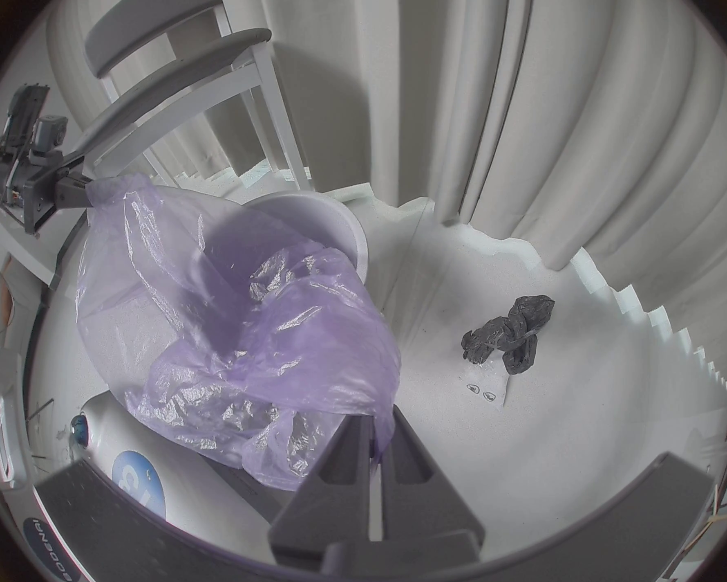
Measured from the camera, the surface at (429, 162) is 430 millimeters away.
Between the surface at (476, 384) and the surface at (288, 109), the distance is 652 millimeters.
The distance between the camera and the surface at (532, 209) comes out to 349 millimeters.
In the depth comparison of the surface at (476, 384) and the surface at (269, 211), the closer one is the surface at (269, 211).
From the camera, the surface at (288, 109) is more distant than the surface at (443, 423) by 47 millimeters.
